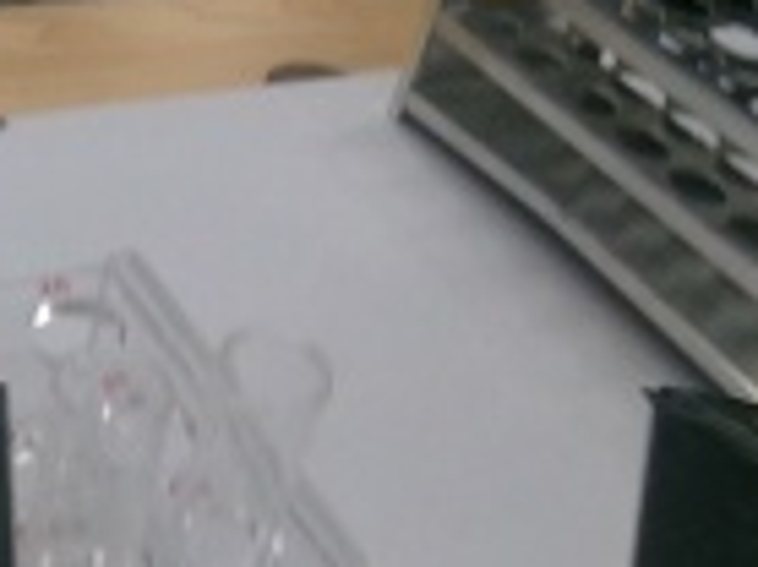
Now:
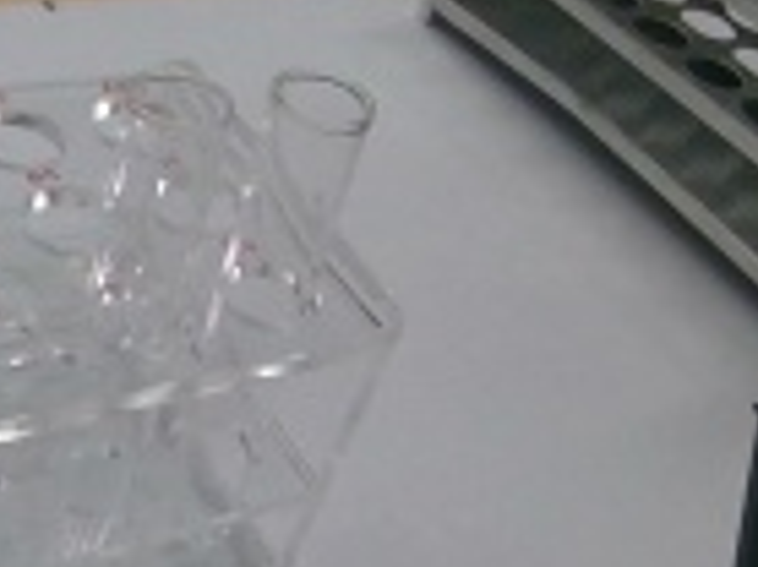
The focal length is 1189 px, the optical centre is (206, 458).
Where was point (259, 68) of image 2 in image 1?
[217, 192]
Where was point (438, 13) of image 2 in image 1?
[408, 111]
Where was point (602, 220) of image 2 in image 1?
[584, 340]
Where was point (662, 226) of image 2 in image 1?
[646, 342]
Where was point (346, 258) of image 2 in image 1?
[308, 498]
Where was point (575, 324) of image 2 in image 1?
[558, 464]
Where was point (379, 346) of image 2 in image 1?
out of view
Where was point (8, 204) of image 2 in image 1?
out of view
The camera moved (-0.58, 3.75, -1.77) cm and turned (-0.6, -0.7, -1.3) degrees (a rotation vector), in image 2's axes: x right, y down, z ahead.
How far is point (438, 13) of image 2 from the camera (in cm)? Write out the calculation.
Same point in image 1: (408, 111)
Lens distortion: small
Corrected for the turn = (408, 111) rotated by (0.6, 0.7, 1.3) degrees = (432, 102)
Shift in y = 102 - 13 = 89 px
Pixels from centre = 102 - 458 = -356 px
Depth = (focal length * move down - pixels from centre * move ahead) / shift = (1189 * 3.75 - (-356) * (-1.77)) / 89 = (4458.75 - 630.12) / 89 = 3828.63 / 89 = 43.0 cm
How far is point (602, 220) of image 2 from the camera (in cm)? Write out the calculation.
Same point in image 1: (584, 340)
Lens distortion: small
Corrected for the turn = (584, 340) rotated by (0.6, 0.7, 1.3) degrees = (603, 336)
Shift in y = 336 - 220 = 116 px
Pixels from centre = 336 - 458 = -122 px
Depth = (focal length * move down - pixels from centre * move ahead) / shift = (1189 * 3.75 - (-122) * (-1.77)) / 116 = (4458.75 - 215.94) / 116 = 4242.81 / 116 = 36.6 cm
